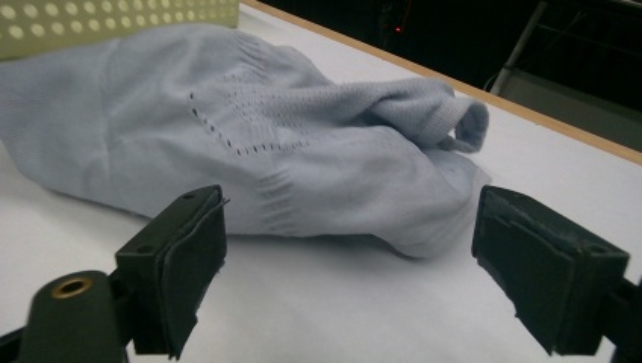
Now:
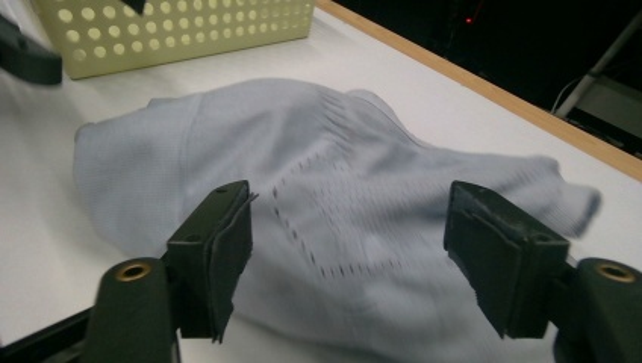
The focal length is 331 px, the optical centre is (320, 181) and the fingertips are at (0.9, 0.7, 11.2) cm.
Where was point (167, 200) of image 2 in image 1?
[91, 124]
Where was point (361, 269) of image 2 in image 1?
[273, 148]
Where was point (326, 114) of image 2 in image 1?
[241, 47]
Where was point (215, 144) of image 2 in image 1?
[135, 68]
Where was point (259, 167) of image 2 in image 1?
[177, 79]
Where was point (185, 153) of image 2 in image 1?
[106, 78]
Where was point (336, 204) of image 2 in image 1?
[248, 101]
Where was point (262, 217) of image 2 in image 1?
[182, 118]
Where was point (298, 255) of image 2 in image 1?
[216, 143]
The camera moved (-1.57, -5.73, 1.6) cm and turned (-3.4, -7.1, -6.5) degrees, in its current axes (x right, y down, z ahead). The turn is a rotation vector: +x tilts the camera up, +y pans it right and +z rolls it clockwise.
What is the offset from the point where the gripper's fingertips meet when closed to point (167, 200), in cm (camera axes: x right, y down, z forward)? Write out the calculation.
Same point in image 1: (91, 124)
Lens distortion: small
Without the rotation = (91, 124) rotated by (3.4, 7.1, 6.5) degrees = (153, 86)
Shift in y = 86 - 200 = -114 px
Pixels from centre = 86 - 181 = -95 px
Depth = (focal length × move down - pixels from centre × move ahead) / shift = (331 × (-5.73) - (-95) × 1.6) / (-114) = (-1896.63 - (-152)) / (-114) = -1744.63 / (-114) = 15.3 cm
Right of the camera = (x - centre x) × depth / focal length = (167 - 320) × 15.3 / 331 = -7.1 cm
Down from the camera = (y - centre y) × depth / focal length = (200 - 181) × 15.3 / 331 = 0.9 cm
From the fingertips = (right, down, depth) - fingertips = (-7.1, 0.9, 15.3) - (0.9, 0.7, 11.2) = (-8.0, 0.2, 4.1) cm
Between the fingers? no
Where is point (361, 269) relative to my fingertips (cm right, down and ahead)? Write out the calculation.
Same point in image 1: (273, 148)
Lens distortion: small
Without the rotation = (273, 148) rotated by (3.4, 7.1, 6.5) degrees = (319, 126)
Shift in y = 126 - 269 = -143 px
Pixels from centre = 126 - 181 = -55 px
Depth = (focal length × move down - pixels from centre × move ahead) / shift = (331 × (-5.73) - (-55) × 1.6) / (-143) = (-1896.63 - (-88)) / (-143) = -1808.63 / (-143) = 12.6 cm
Right of the camera = (x - centre x) × depth / focal length = (361 - 320) × 12.6 / 331 = 1.6 cm
Down from the camera = (y - centre y) × depth / focal length = (269 - 181) × 12.6 / 331 = 3.3 cm
From the fingertips = (right, down, depth) - fingertips = (1.6, 3.3, 12.6) - (0.9, 0.7, 11.2) = (0.7, 2.6, 1.4) cm
Between the fingers? no
